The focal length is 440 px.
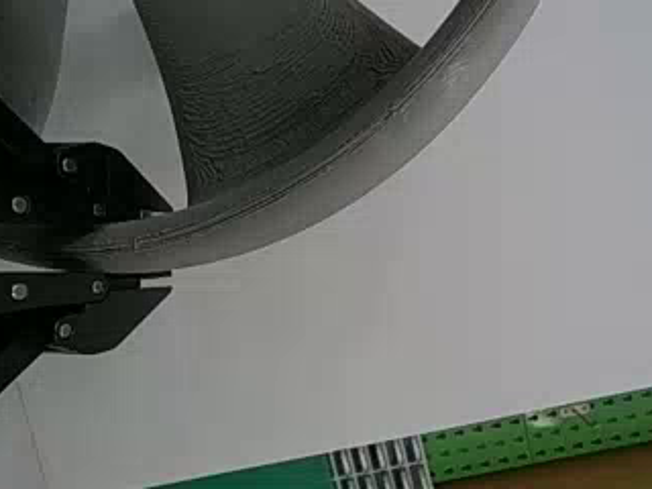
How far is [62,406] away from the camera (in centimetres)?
30.0

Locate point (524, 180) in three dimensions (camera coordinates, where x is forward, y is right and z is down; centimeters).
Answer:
(25.6, 11.8, -3.8)

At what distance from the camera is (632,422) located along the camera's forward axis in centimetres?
111.3

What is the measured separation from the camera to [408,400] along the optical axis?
27.1 centimetres

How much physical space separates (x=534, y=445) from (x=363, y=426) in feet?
3.635

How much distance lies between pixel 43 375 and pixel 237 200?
0.274m

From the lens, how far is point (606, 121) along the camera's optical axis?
24.8cm

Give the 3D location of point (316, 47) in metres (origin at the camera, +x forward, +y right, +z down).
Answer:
(0.128, -0.003, -0.057)

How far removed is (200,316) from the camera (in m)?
0.285

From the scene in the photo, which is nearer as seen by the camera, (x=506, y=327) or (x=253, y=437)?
(x=506, y=327)

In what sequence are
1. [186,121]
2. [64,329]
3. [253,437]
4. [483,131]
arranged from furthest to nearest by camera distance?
[253,437], [483,131], [186,121], [64,329]

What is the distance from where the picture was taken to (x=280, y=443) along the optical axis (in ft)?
0.927

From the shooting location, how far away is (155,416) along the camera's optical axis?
292 millimetres

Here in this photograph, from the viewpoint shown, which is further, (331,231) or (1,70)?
(331,231)

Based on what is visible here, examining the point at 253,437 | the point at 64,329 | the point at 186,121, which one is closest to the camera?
the point at 64,329

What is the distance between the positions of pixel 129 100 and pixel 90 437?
0.729 feet

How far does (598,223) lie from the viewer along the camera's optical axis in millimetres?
251

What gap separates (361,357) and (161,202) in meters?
0.168

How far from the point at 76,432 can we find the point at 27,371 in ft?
0.172

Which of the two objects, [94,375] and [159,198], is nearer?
[159,198]

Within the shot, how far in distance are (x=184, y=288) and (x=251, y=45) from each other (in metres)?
0.188

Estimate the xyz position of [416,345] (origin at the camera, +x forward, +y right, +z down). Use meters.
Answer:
(0.269, 0.056, 0.062)

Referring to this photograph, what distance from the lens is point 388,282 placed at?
0.269m
